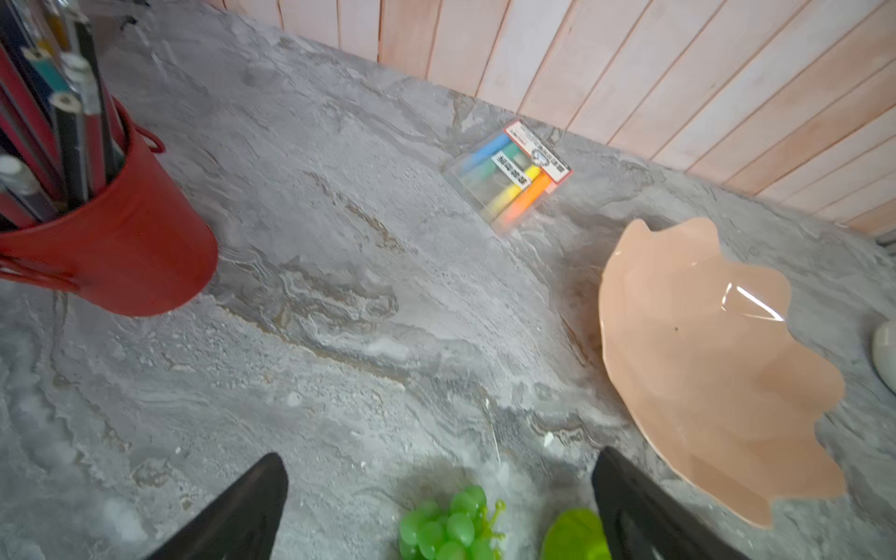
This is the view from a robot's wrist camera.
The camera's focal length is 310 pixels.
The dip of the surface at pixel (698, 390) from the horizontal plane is 16°.
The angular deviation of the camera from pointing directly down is 28°.
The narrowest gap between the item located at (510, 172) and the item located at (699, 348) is 8.5 centimetres.
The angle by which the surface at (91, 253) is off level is 88°.
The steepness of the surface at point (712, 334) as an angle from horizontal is 25°.
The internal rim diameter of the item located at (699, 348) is 23.1 centimetres.
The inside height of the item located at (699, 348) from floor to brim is 5.8 centimetres.
